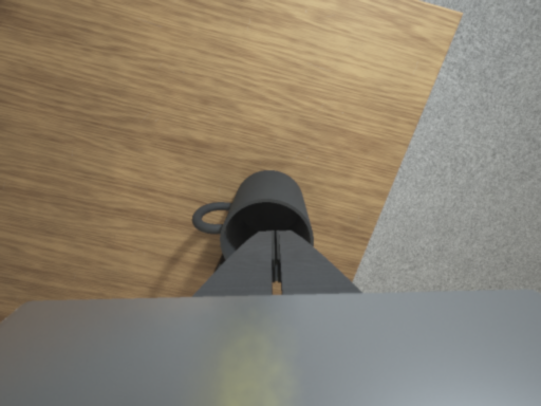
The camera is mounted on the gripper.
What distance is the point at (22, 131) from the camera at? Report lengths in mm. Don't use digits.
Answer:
three hundred twenty millimetres
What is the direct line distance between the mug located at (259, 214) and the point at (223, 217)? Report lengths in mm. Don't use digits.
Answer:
forty-seven millimetres
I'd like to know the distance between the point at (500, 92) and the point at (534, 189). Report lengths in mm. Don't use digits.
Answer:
four hundred forty-eight millimetres
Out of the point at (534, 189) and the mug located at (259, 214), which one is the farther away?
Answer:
the point at (534, 189)
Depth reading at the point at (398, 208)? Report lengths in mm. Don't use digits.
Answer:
one thousand one hundred eighty-two millimetres
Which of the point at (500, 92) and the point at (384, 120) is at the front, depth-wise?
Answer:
the point at (384, 120)
